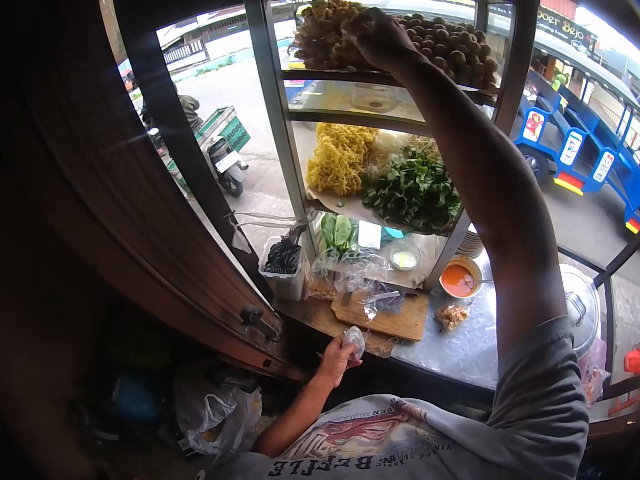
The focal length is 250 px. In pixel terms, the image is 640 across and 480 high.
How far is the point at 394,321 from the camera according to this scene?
2.135 feet

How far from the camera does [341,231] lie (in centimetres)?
77.3

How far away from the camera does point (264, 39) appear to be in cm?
27.0

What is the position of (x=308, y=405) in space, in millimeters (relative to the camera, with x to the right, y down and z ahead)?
(-28, 348, 432)

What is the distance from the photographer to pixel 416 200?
1.601 ft

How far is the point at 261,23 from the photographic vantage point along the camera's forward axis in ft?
0.814

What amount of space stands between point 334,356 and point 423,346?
0.976ft

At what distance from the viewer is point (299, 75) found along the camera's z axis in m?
0.348

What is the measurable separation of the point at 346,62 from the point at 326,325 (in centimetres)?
65.7

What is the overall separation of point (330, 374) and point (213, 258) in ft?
1.081

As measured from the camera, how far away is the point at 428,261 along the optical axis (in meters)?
0.734

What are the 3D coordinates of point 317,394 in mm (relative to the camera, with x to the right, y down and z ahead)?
(-9, 324, 444)

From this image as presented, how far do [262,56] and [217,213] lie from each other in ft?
0.999

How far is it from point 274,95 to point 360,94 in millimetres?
168

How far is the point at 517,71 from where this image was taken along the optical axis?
17.6 cm

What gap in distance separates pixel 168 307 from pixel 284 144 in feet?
1.136

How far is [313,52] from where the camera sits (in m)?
0.370

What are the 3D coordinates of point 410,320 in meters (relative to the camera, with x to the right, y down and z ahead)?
(0.256, 0.233, 0.646)
